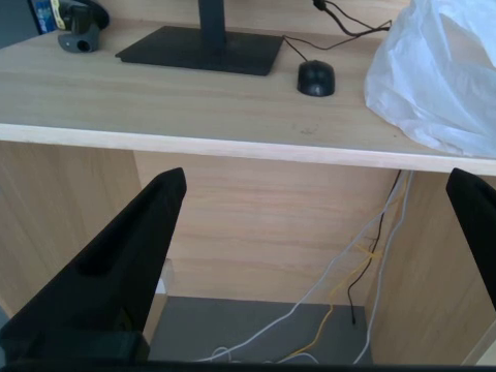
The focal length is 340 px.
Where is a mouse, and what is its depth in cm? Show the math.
Location: (316, 79)
Edge pixels: (298, 78), (334, 78)
Size in pixels = 334 − 298 = 36 px
Actual size ≈ 4.8 cm
Distance = focal length × actual size ÷ size in pixels = 340 × 4.8 ÷ 36 = 45.3 cm
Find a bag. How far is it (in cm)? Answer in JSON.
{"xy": [470, 106], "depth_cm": 32.3}
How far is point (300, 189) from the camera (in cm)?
95.3
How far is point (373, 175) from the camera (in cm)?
92.2
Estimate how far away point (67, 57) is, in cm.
49.9
